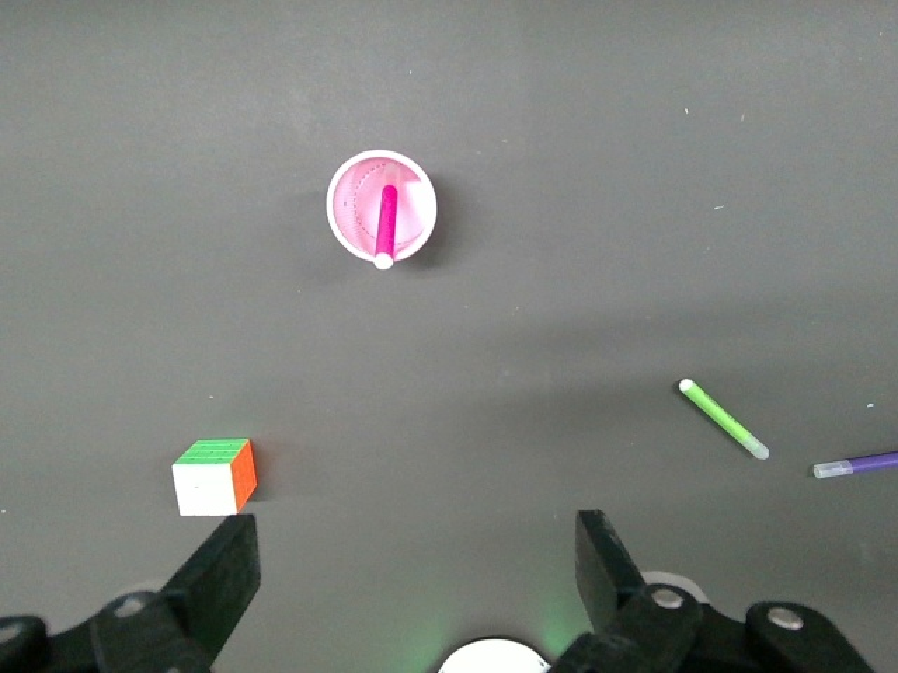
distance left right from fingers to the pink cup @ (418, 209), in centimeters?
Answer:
left by 2.4 centimeters
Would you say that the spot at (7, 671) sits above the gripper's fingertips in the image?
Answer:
no
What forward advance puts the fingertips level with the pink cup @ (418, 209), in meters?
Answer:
about 0.384 meters
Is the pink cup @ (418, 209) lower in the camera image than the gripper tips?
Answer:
no
